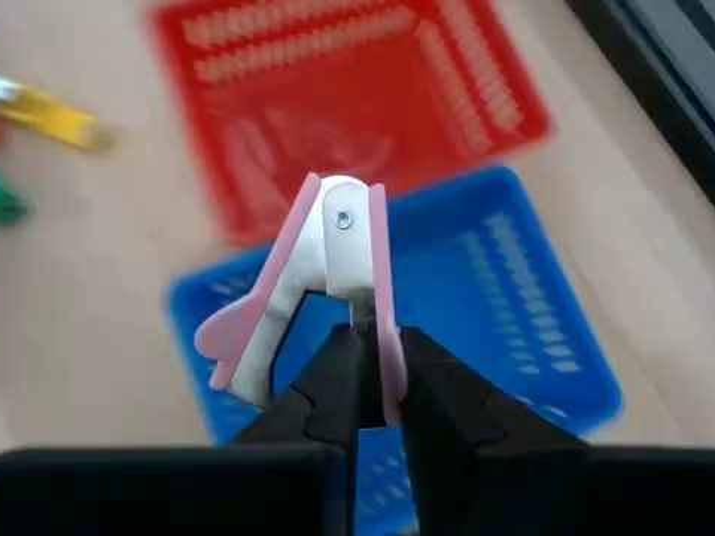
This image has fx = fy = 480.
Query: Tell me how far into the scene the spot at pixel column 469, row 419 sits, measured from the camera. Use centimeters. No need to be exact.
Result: approximately 7 cm
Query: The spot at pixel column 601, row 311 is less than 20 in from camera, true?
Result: yes
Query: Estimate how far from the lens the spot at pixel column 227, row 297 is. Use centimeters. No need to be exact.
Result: approximately 19 cm
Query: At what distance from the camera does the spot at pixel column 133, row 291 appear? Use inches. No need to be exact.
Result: approximately 9 in
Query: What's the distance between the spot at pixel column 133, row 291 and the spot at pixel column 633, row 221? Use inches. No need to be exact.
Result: approximately 11 in
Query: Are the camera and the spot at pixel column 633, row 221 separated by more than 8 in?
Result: yes
